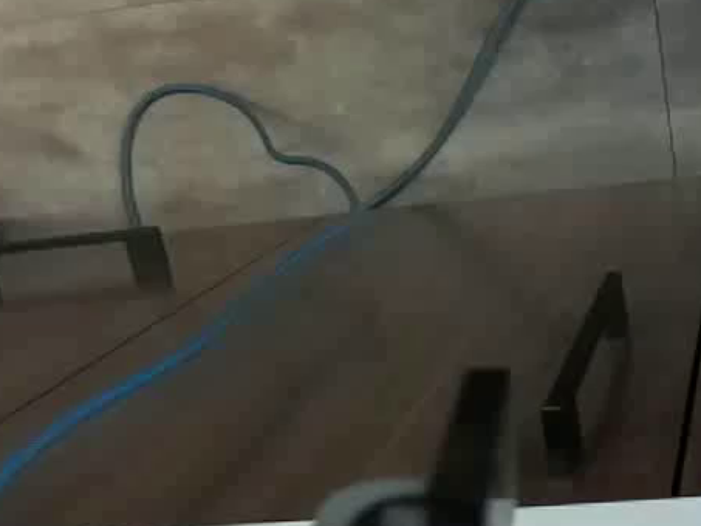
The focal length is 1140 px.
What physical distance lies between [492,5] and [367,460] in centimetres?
79.7

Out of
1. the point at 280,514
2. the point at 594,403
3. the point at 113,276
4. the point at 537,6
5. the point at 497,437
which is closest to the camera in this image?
the point at 497,437

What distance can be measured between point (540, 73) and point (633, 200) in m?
0.228

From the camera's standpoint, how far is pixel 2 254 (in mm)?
1262

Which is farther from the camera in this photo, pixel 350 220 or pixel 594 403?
pixel 350 220

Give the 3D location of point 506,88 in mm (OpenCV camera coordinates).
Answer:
(172, -192, 1251)

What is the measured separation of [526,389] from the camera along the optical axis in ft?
1.968

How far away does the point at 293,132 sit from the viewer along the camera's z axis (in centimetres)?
135.8

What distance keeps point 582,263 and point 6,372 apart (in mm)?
410

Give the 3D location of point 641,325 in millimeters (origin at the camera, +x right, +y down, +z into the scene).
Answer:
(176, 38, 676)

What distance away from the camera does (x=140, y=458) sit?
2.038 feet

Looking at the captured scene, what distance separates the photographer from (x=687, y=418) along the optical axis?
521 millimetres

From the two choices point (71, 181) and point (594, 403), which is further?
point (71, 181)

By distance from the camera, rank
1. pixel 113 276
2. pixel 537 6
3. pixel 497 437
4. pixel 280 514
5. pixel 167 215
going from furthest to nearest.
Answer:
pixel 167 215, pixel 537 6, pixel 113 276, pixel 280 514, pixel 497 437

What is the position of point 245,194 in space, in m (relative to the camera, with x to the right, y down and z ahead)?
(-0.117, -0.081, 1.400)

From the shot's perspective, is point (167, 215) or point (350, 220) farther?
point (167, 215)

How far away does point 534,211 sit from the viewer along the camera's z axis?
1.103m

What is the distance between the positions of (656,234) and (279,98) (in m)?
0.570

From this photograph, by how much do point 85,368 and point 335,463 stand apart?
31.4cm

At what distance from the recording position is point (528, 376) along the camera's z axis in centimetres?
62.5

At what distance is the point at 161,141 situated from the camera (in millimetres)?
1420

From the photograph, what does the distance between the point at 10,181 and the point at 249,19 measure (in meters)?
0.379

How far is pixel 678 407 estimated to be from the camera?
0.537 metres
